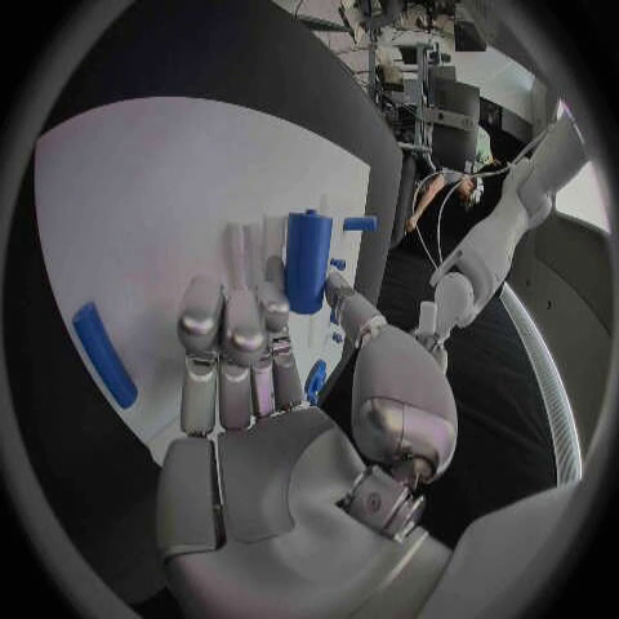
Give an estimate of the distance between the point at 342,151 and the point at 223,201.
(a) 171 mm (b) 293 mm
a
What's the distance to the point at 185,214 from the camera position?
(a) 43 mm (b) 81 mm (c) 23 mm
b
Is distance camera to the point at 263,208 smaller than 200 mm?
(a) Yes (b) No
a
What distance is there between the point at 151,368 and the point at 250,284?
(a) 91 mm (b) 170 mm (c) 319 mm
a
